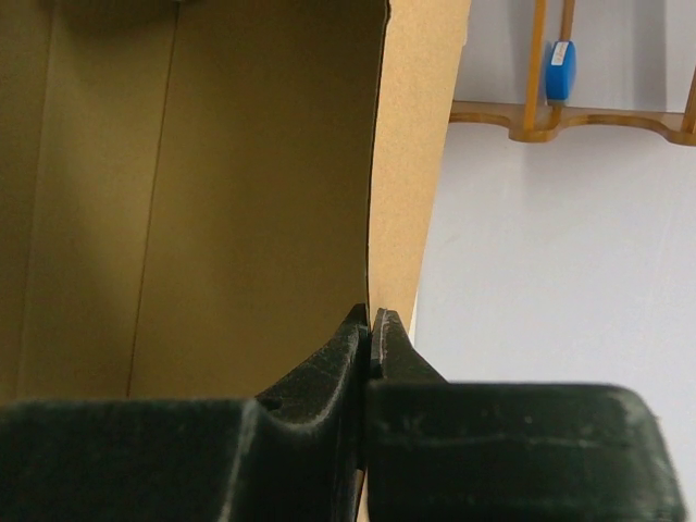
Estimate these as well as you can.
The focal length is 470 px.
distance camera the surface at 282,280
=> approx. 211 mm
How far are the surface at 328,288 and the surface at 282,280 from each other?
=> approx. 23 mm
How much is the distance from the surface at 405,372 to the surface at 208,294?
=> approx. 158 mm
